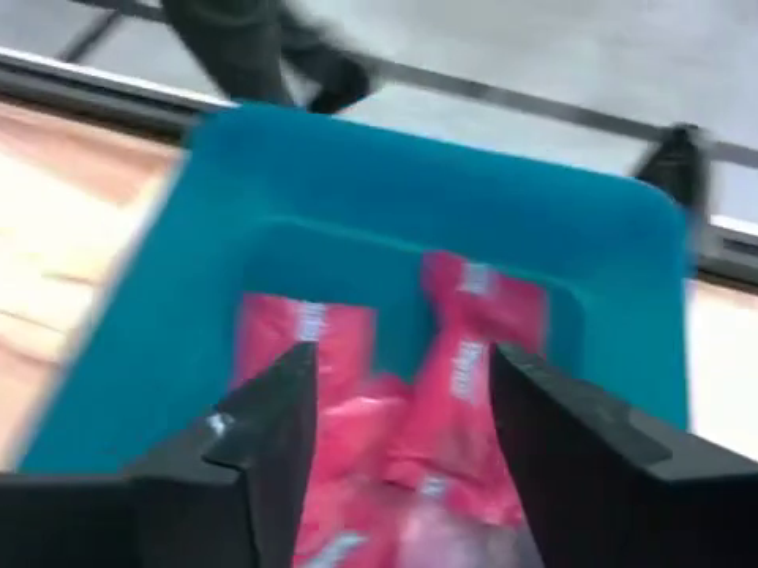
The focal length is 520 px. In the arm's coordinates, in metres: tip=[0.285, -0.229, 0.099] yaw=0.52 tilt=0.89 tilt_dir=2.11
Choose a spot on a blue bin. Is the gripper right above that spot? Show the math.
Blue bin: pixel (315, 198)
Spot straight below the gripper: (400, 458)
Offset right in the image: about -0.038 m
Offset up in the image: about 0.116 m
Image right, in the arm's axes = (cos(yaw), sin(yaw)) = (cos(0.52), sin(0.52)) = (0.868, 0.497)
Image up, in the arm's axes = (-sin(yaw), cos(yaw)) = (-0.497, 0.868)
Move = offset right * image right + offset up * image up = -0.038 * (0.868, 0.497) + 0.116 * (-0.497, 0.868) = (-0.091, 0.082) m
Goal = tip + move = (0.285, -0.229) + (-0.091, 0.082) = (0.194, -0.147) m
Distance to move = sqrt((-0.091)^2 + 0.082^2) = 0.122 m
Lined up (within 0.02 m)? 0.122 >= 0.02, so no
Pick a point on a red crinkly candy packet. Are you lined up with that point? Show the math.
Red crinkly candy packet: pixel (480, 297)
Spot straight below the gripper: (400, 458)
Offset right in the image: about 0.039 m
Offset up in the image: about 0.074 m
Image right, in the arm's axes = (cos(yaw), sin(yaw)) = (cos(0.52), sin(0.52)) = (0.868, 0.497)
Image up, in the arm's axes = (-sin(yaw), cos(yaw)) = (-0.497, 0.868)
Move = offset right * image right + offset up * image up = 0.039 * (0.868, 0.497) + 0.074 * (-0.497, 0.868) = (-0.003, 0.084) m
Goal = tip + move = (0.285, -0.229) + (-0.003, 0.084) = (0.282, -0.145) m
Distance to move = sqrt((-0.003)^2 + 0.084^2) = 0.084 m
Lined up (within 0.02 m)? 0.084 >= 0.02, so no
